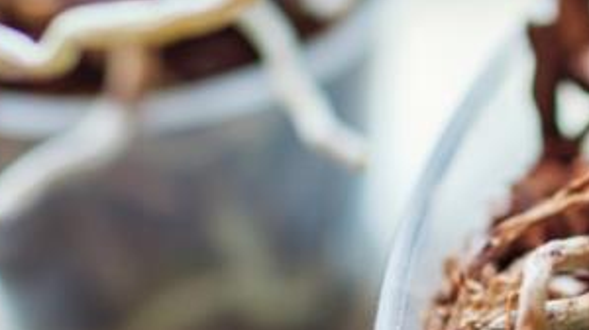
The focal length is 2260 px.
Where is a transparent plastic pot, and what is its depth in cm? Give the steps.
Pixel: (179, 252)
Edges: (6, 299), (356, 205)
Size in pixels = sqrt((356 - 6)^2 + (299 - 205)^2) = 362 px
Actual size ≈ 9.3 cm
Distance = focal length * actual size / size in pixels = 2260 * 9.3 / 362 = 58.1 cm
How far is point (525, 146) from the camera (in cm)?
44.0
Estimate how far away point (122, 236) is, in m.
0.57
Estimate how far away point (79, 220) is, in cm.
56.1
